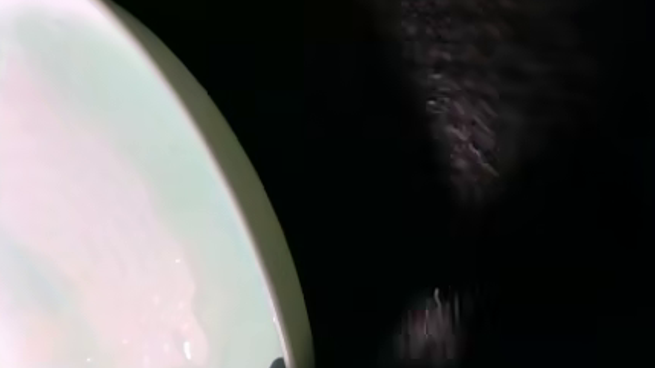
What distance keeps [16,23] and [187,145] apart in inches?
2.26

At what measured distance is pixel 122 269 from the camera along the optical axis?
11.4cm

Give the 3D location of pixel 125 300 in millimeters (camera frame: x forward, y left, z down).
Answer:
(115, 49, 28)

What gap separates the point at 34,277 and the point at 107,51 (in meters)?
0.064

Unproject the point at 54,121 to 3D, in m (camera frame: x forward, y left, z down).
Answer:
(0.118, 0.067, -0.015)

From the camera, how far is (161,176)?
0.107m

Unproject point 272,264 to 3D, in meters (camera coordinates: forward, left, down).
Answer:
(0.094, 0.011, 0.016)

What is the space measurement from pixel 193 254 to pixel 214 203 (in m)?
0.013

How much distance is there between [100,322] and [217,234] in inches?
1.76

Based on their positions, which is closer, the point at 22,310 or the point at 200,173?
the point at 200,173

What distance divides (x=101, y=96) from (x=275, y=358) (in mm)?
70

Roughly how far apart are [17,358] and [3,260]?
0.029 meters

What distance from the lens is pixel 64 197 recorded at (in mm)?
119

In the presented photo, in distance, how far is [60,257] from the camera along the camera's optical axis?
0.122 metres

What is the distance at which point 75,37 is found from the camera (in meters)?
0.112

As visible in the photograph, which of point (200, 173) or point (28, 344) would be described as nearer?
point (200, 173)

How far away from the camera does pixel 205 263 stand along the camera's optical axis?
105 millimetres

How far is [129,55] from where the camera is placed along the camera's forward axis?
0.352 ft

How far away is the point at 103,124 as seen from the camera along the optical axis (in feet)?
0.368

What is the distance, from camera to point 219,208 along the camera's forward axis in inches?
4.02
